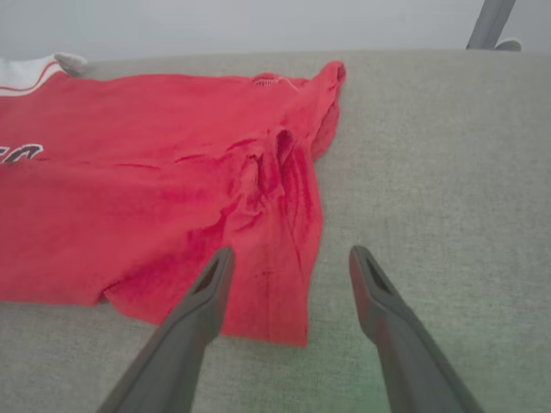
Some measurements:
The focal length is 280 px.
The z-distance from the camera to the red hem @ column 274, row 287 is 15 centimeters.
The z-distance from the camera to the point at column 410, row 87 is 25 centimeters.
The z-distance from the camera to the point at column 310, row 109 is 21 centimeters.
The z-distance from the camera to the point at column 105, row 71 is 33 centimeters.
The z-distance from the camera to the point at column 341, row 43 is 45 centimeters.
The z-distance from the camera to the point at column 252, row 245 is 16 centimeters.
